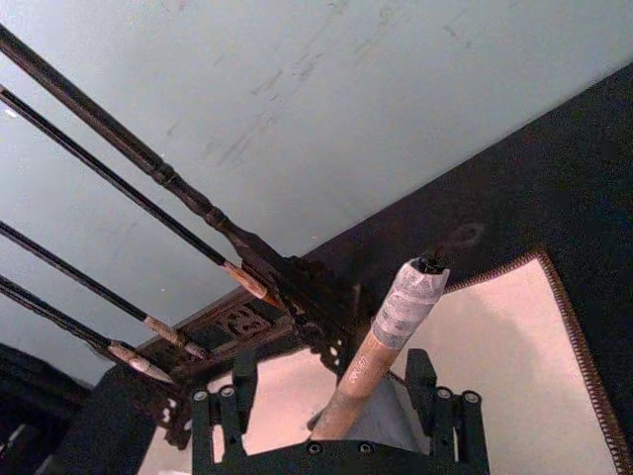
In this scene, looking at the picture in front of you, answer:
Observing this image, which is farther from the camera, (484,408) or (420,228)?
(420,228)

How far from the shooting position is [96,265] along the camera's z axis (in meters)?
0.627

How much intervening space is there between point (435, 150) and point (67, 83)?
31.2 centimetres

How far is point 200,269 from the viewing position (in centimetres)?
58.6

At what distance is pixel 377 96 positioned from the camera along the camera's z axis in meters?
0.362

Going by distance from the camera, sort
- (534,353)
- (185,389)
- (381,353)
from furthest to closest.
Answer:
1. (185,389)
2. (534,353)
3. (381,353)

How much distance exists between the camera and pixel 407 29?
12.58 inches

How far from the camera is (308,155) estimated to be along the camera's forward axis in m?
0.418

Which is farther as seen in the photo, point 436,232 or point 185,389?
point 185,389

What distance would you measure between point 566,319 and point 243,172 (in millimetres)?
344

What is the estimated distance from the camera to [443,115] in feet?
1.193

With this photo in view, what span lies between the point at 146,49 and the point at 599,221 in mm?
397

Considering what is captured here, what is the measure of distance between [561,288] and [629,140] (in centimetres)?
12.1

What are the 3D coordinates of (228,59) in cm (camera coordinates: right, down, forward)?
(-7.9, -16.6, 36.1)

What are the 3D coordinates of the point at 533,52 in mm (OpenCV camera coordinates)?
(180, -152, 316)

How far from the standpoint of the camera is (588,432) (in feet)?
0.583

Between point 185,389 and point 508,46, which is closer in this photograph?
point 508,46

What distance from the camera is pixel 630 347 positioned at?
0.188 meters

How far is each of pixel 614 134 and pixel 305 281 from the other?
24.3 cm

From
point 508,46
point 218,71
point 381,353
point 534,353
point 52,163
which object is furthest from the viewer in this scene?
point 52,163

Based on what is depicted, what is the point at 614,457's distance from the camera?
16.6cm

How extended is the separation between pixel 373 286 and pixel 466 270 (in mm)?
95

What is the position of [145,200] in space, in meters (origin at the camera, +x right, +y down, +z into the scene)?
(-0.105, -0.023, 0.242)
